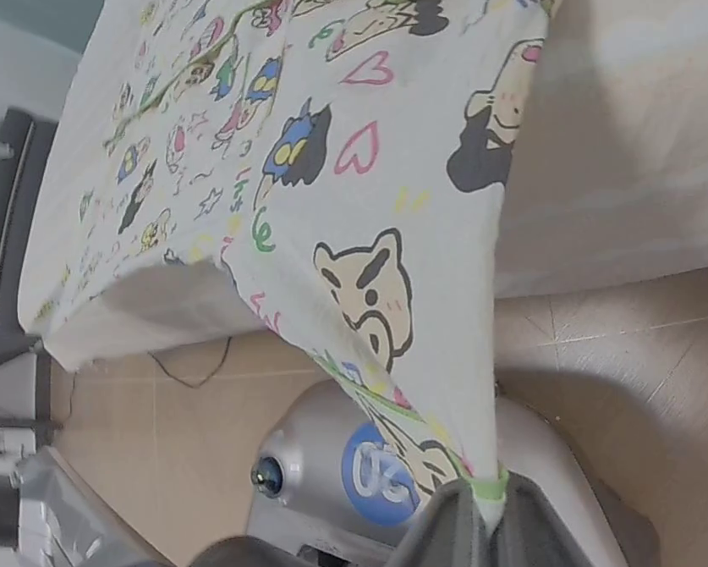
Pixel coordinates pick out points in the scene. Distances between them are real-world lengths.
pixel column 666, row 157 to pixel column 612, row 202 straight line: 4 cm.
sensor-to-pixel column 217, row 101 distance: 29 cm.
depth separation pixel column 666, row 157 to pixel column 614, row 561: 12 cm.
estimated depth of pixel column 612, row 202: 18 cm.
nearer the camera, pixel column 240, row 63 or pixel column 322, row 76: Pixel column 322, row 76.
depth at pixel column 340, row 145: 16 cm.
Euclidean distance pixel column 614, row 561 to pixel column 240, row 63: 45 cm.
